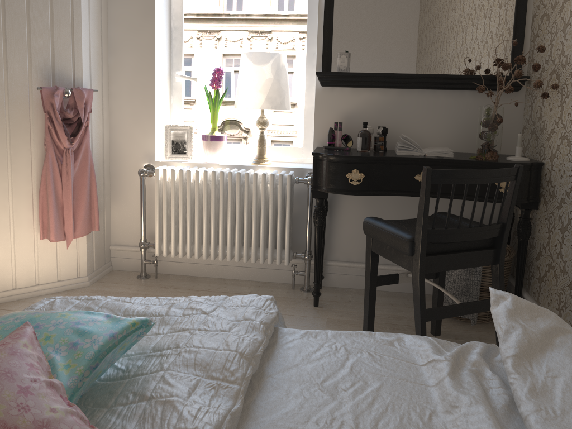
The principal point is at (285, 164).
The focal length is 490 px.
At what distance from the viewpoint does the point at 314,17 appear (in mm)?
2976

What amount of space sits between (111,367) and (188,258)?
181cm

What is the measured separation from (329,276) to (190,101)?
1.40 m

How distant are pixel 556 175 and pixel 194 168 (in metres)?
1.84

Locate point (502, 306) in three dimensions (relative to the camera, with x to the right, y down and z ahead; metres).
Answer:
(0.51, 0.33, 1.16)

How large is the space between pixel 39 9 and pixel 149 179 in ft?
3.57

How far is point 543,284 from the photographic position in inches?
89.9

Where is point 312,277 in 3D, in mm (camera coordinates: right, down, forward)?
(156, 667, 2906)

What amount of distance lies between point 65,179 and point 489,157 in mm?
2164

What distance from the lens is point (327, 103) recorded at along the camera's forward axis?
2786mm

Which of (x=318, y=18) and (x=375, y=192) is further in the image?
(x=318, y=18)

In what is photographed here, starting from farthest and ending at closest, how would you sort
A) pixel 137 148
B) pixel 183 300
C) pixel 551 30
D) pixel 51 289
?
1. pixel 137 148
2. pixel 51 289
3. pixel 551 30
4. pixel 183 300

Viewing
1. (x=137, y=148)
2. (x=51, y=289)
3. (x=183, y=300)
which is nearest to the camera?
(x=183, y=300)

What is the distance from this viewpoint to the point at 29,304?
253 cm

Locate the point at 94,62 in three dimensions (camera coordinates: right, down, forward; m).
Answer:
(-1.08, -0.58, 2.78)

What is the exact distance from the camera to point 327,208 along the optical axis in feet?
9.15

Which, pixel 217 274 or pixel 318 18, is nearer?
pixel 318 18

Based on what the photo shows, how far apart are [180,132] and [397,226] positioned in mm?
1570

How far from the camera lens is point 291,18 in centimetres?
301

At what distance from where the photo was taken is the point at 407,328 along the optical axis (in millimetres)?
2390

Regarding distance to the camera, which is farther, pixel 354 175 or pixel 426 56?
pixel 426 56

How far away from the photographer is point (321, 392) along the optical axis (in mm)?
1009

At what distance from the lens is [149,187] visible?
2.99 m
